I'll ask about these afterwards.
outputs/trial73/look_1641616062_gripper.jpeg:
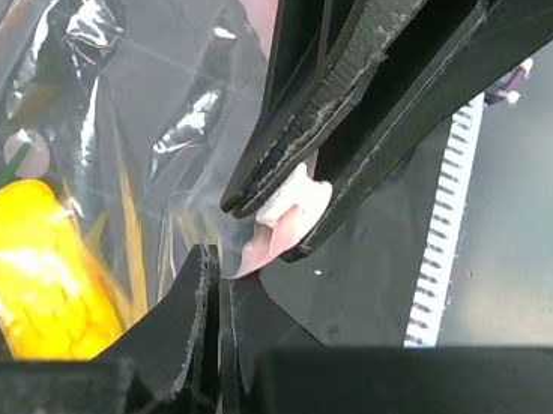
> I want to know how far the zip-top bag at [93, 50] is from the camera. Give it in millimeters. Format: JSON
{"result_mm": 339}
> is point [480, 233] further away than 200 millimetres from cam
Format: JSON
{"result": true}
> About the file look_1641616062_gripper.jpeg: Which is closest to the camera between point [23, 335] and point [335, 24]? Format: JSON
{"result": "point [335, 24]"}
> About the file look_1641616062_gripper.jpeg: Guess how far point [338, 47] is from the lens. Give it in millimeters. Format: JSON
{"result_mm": 118}
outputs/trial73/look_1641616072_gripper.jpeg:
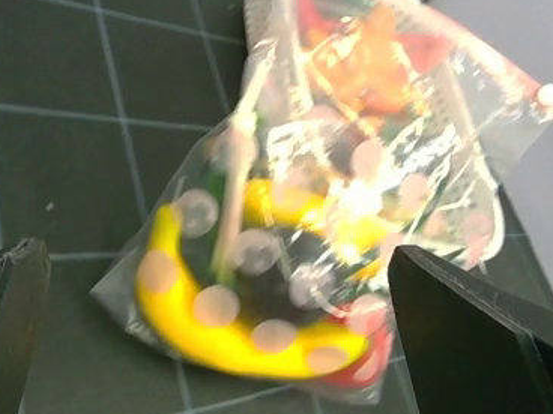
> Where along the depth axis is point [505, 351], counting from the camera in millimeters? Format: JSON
{"result_mm": 93}
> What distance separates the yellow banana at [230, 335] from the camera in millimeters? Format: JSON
{"result_mm": 341}
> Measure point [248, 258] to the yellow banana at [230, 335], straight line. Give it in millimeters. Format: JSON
{"result_mm": 49}
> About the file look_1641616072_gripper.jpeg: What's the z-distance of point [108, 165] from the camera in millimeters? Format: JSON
{"result_mm": 411}
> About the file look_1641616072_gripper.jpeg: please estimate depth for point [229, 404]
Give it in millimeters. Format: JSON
{"result_mm": 391}
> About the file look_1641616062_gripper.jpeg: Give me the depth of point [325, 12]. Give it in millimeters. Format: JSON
{"result_mm": 131}
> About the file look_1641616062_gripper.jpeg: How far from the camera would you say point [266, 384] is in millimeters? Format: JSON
{"result_mm": 36}
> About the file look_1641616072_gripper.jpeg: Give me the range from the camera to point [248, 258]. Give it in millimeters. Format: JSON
{"result_mm": 326}
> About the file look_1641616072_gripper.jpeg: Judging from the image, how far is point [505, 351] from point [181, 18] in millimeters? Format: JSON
{"result_mm": 500}
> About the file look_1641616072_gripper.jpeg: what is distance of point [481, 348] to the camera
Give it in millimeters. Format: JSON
{"result_mm": 101}
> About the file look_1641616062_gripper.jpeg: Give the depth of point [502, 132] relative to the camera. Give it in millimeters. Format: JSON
{"result_mm": 458}
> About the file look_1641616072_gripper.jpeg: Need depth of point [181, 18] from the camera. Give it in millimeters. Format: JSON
{"result_mm": 535}
